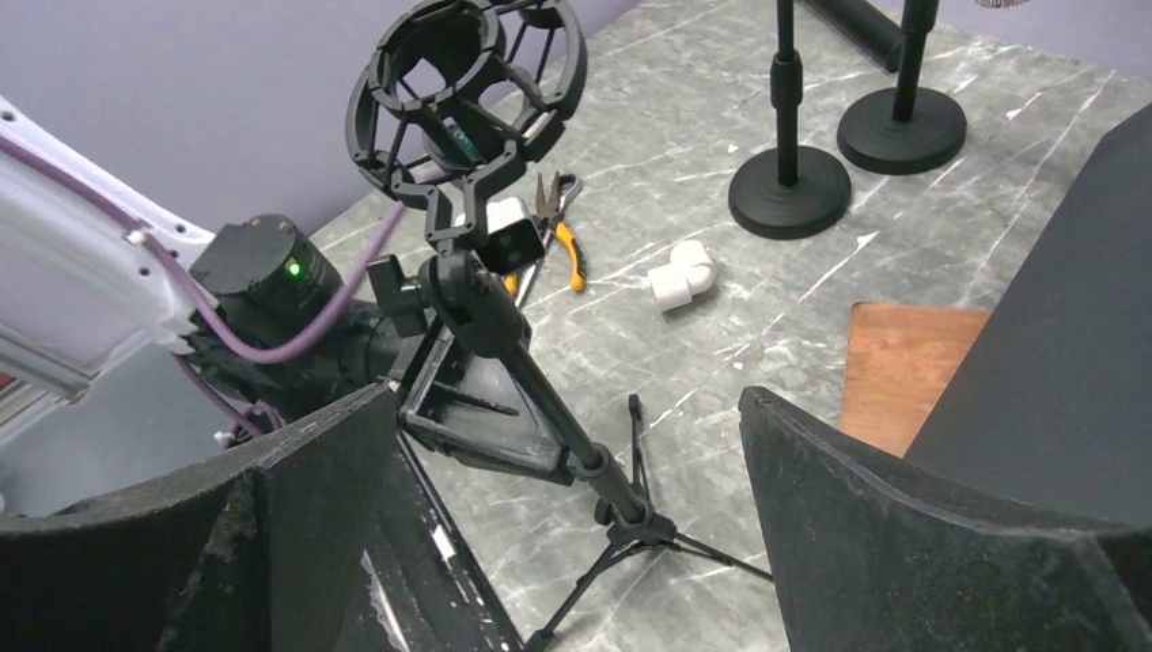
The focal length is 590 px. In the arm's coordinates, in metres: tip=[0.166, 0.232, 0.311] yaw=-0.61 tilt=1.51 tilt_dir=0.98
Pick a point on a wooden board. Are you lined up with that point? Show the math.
Wooden board: at (909, 340)
Going straight down, the gripper lands at: (712, 615)
Gap right in the image ≈ 0.167 m
Gap up in the image ≈ 0.175 m
Image right, in the arm's axes = (cos(yaw), sin(yaw)) = (cos(-0.61), sin(-0.61)) = (0.820, -0.573)
Image up, in the arm's axes = (-sin(yaw), cos(yaw)) = (0.573, 0.820)
Move = gap right × image right + gap up × image up = 0.167 × (0.820, -0.573) + 0.175 × (0.573, 0.820) = (0.237, 0.048) m
Goal = tip + move = (0.166, 0.232) + (0.237, 0.048) = (0.403, 0.280) m
Distance to move = √(0.237² + 0.048²) = 0.242 m
Lined up (within 0.02 m)? 0.242 ≥ 0.02, so no
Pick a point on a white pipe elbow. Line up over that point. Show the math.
White pipe elbow: at (682, 279)
Going straight down, the gripper lands at: (712, 615)
Gap right in the image ≈ 0.009 m (as if seen from straight overhead; perspective puts the point's pixel left of the landing spot)
Gap up in the image ≈ 0.253 m
Image right, in the arm's axes = (cos(yaw), sin(yaw)) = (cos(-0.61), sin(-0.61)) = (0.820, -0.573)
Image up, in the arm's axes = (-sin(yaw), cos(yaw)) = (0.573, 0.820)
Move = gap right × image right + gap up × image up = 0.009 × (0.820, -0.573) + 0.253 × (0.573, 0.820) = (0.152, 0.202) m
Goal = tip + move = (0.166, 0.232) + (0.152, 0.202) = (0.318, 0.434) m
Distance to move = √(0.152² + 0.202²) = 0.253 m
Lined up to begin with (within 0.02 m)? 0.253 ≥ 0.02, so no
